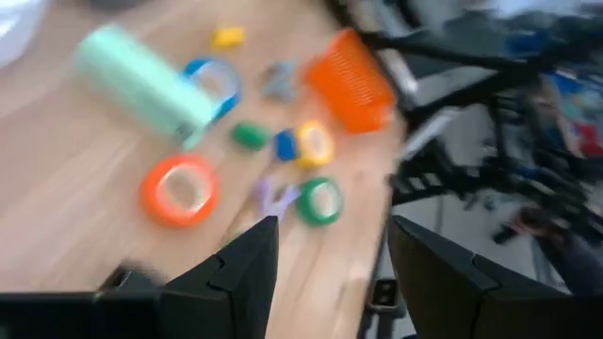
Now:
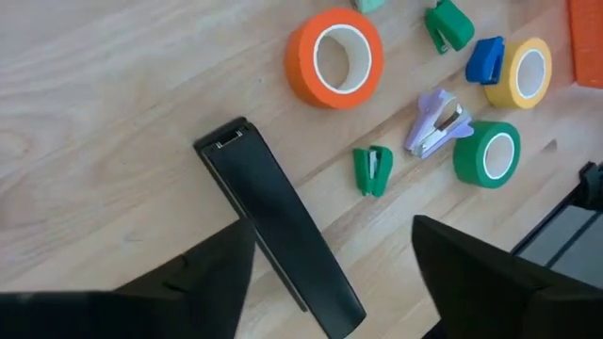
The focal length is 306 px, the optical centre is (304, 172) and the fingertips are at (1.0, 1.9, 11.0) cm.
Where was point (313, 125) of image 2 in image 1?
[184, 242]
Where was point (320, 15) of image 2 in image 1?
[157, 167]
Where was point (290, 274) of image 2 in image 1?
out of view
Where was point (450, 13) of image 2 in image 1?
[250, 127]
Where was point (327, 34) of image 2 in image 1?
[167, 177]
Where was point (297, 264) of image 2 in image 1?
out of view
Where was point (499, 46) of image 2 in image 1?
[291, 134]
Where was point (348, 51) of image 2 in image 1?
[188, 180]
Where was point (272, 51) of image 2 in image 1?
[128, 205]
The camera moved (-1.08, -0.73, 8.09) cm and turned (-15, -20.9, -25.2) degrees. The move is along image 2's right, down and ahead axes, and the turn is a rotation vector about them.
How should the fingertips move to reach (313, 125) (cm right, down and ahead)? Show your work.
Same point in image 1: (184, 242)
Lens distortion: small
Corrected for the turn = (184, 242) rotated by (15, 20.9, 25.2) degrees = (299, 131)
Shift in x = 299 - 313 = -14 px
Pixels from centre = 299 - 304 = -5 px
Depth = (focal length * move right - pixels from centre * move ahead) / shift = (306 * (-1.08) - (-5) * 8.09) / (-14) = (-330.48 - (-40.45)) / (-14) = -290.03 / (-14) = 20.7 cm
Right of the camera = (x - centre x) * depth / focal length = (313 - 304) * 20.7 / 306 = 0.6 cm
Down from the camera = (y - centre y) * depth / focal length = (125 - 172) * 20.7 / 306 = -3.2 cm
Offset = (right, down, depth) - fingertips = (0.6, -3.2, 20.7) - (1.0, 1.9, 11.0) = (-0.4, -5.1, 9.7) cm
Between the fingers? no
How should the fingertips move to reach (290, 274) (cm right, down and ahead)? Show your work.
Same point in image 1: out of view, so can't triangulate
Depth by eye ≈ 19.4 cm
Right of the camera = (x - centre x) * depth / focal length = (290 - 304) * 19.4 / 306 = -0.9 cm
Down from the camera = (y - centre y) * depth / focal length = (274 - 172) * 19.4 / 306 = 6.5 cm
Offset = (right, down, depth) - fingertips = (-0.9, 6.5, 19.4) - (1.0, 1.9, 11.0) = (-1.9, 4.6, 8.4) cm
Between the fingers? no
